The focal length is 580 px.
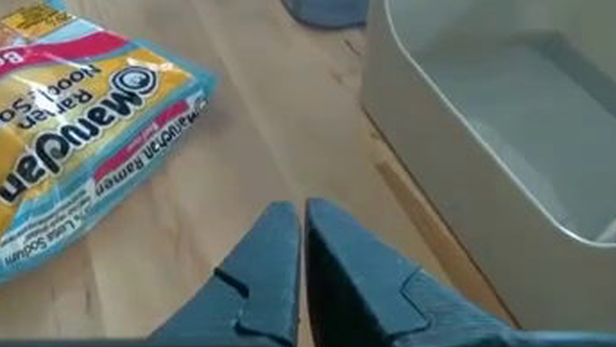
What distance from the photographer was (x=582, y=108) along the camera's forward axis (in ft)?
1.056

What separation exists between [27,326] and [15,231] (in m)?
0.035

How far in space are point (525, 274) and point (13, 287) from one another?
0.629 feet

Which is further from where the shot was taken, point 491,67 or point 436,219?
point 491,67

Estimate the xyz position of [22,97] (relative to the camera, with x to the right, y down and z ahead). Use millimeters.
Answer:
(-116, -31, 224)

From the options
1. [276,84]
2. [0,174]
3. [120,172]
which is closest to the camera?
[0,174]

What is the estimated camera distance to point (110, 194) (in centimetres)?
23.5

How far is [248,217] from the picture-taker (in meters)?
0.255

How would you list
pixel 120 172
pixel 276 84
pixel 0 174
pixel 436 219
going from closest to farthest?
1. pixel 0 174
2. pixel 120 172
3. pixel 436 219
4. pixel 276 84

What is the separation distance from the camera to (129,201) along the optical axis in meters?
0.250

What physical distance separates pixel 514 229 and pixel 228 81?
6.44 inches

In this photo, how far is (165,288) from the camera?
22.7 cm

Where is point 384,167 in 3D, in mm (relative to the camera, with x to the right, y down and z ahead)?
(35, -4, 284)

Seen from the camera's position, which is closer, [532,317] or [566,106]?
[532,317]

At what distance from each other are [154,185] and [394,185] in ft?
0.362

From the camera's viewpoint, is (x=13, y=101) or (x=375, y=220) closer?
(x=13, y=101)

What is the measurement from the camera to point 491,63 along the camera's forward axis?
338 millimetres

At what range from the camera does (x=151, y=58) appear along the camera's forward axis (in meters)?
0.268

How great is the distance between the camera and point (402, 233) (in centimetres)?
26.0

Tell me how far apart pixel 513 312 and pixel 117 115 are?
17.7cm

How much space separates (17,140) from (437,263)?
0.578ft

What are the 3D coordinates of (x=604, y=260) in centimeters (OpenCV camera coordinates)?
(8.7, 2.5, 18.5)

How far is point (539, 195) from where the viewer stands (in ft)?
0.921
